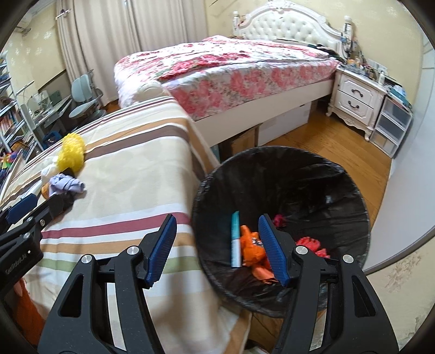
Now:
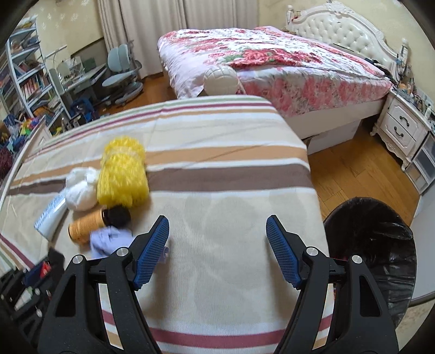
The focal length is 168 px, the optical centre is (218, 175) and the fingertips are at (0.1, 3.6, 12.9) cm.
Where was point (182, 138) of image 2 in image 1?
[107, 132]
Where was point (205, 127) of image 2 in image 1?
[122, 123]
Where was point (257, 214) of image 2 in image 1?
[133, 155]
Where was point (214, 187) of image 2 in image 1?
[116, 149]
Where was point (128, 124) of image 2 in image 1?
[80, 134]
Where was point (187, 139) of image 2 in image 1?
[110, 132]
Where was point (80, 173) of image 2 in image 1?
[49, 160]
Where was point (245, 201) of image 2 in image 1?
[129, 150]
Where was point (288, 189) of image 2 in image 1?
[155, 139]
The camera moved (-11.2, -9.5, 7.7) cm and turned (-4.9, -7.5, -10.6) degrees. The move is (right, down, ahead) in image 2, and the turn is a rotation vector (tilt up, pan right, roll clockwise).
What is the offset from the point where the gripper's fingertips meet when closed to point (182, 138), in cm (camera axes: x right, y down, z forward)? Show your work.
Same point in image 1: (107, 132)
Lens distortion: too large to triangulate
Depth: about 20.3 cm
Right of the camera = (x - centre x) * depth / focal length = (182 - 218) * 20.3 / 168 = -4.4 cm
Down from the camera = (y - centre y) * depth / focal length = (138 - 175) * 20.3 / 168 = -4.5 cm
From the fingertips = (right, down, depth) - fingertips = (-4.4, -4.5, 20.3) - (0.1, 3.6, 12.9) = (-4.5, -8.1, 7.4) cm
Between the fingers? no
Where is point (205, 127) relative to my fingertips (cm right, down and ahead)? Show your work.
Same point in image 1: (122, 123)
Lens distortion: too large to triangulate
Depth: about 21.4 cm
Right of the camera: about -1.6 cm
Down from the camera: about -6.4 cm
From the fingertips = (right, down, depth) - fingertips = (-1.6, -6.4, 21.4) - (0.1, 3.6, 12.9) = (-1.7, -10.0, 8.5) cm
Between the fingers? no
